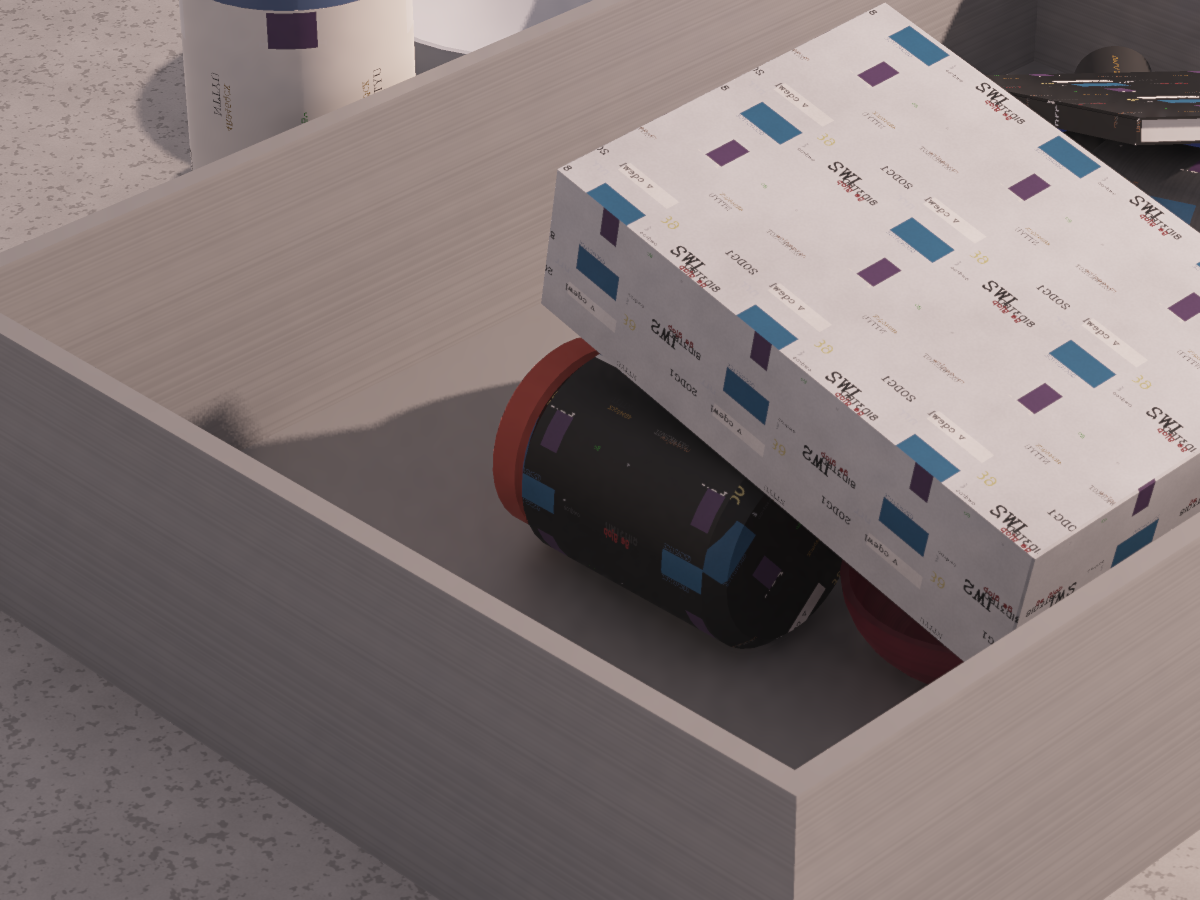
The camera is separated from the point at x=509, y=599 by 124.5 cm.
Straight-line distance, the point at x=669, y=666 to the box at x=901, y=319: 15.3 cm.
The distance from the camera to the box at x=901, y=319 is 114.2 cm.
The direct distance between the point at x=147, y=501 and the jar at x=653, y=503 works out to 17.0 cm.
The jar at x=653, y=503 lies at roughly 118.9 cm from the camera.
